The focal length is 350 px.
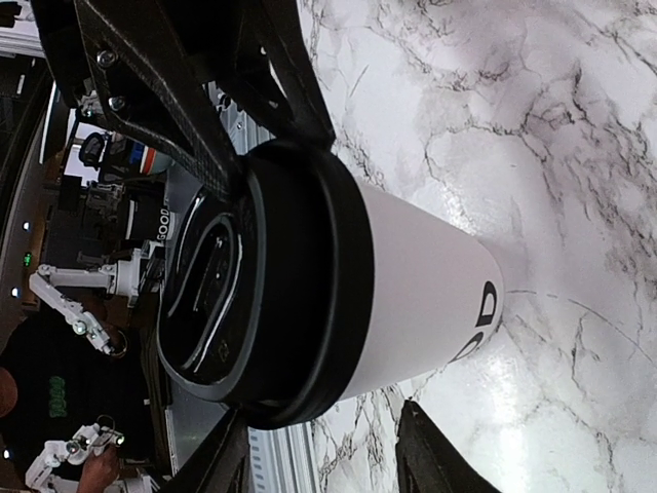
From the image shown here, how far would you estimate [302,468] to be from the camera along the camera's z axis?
0.25 m

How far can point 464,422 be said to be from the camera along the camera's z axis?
0.15 m

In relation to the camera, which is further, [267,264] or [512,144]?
[512,144]

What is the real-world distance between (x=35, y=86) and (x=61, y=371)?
13.099ft

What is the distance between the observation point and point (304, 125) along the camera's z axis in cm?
10.0

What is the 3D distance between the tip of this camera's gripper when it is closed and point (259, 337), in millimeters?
41

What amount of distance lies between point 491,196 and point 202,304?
5.37 inches

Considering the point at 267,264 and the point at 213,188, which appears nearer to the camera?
the point at 267,264

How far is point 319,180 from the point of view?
0.270 ft

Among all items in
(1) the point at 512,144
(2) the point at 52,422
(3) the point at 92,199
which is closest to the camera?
(1) the point at 512,144

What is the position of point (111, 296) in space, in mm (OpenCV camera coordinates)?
(-633, 158, 940)

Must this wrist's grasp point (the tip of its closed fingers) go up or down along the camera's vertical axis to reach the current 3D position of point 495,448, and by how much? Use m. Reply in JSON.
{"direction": "down", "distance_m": 0.043}

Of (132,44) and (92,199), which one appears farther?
(92,199)

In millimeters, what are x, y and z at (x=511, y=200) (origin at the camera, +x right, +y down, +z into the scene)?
(89, -20, 148)

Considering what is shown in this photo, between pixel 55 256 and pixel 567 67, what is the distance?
141.84 inches

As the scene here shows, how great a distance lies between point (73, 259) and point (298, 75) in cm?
348.6

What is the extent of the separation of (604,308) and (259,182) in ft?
0.44

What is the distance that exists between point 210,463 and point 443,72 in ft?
0.71

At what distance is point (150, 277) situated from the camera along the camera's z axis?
83.1 cm

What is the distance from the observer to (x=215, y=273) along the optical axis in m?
0.11

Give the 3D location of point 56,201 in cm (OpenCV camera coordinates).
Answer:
(-258.3, -41.4, 279.9)

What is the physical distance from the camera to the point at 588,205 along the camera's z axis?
11.7 centimetres

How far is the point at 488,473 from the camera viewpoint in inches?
5.16

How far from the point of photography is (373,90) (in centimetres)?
23.9

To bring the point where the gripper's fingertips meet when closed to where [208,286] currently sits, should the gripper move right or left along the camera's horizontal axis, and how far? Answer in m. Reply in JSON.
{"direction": "left", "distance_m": 0.037}

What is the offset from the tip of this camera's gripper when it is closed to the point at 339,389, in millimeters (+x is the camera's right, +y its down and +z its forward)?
(4, -16, -11)

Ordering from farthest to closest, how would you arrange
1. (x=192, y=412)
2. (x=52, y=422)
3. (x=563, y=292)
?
(x=52, y=422), (x=192, y=412), (x=563, y=292)
